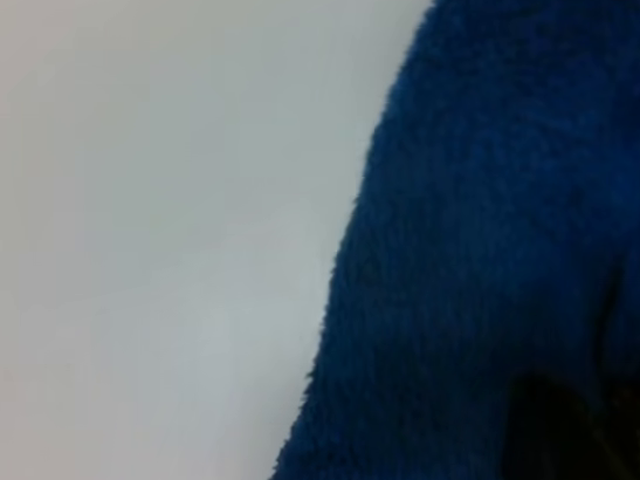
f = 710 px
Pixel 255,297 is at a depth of 133 mm.
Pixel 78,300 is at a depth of 141 mm.
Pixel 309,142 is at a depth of 123 mm.
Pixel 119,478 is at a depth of 149 mm.
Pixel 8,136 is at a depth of 136 mm.
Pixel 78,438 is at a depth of 149 mm.
